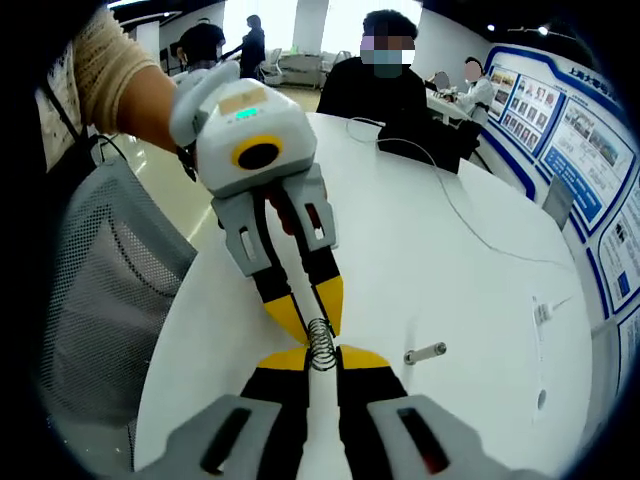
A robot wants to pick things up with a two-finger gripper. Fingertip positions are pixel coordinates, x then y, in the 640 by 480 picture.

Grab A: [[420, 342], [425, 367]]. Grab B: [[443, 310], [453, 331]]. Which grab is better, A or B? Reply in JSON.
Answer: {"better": "A", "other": "misses"}

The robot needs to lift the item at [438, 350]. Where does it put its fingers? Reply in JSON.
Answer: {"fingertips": [[415, 329], [431, 378]]}

